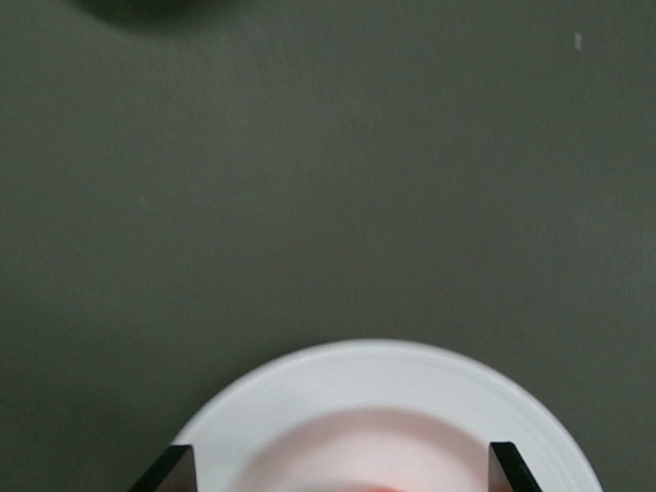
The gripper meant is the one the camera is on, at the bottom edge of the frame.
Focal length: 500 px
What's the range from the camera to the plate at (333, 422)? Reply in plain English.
Estimated at 237 mm.

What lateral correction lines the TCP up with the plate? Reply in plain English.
My estimate is 10 mm to the left.

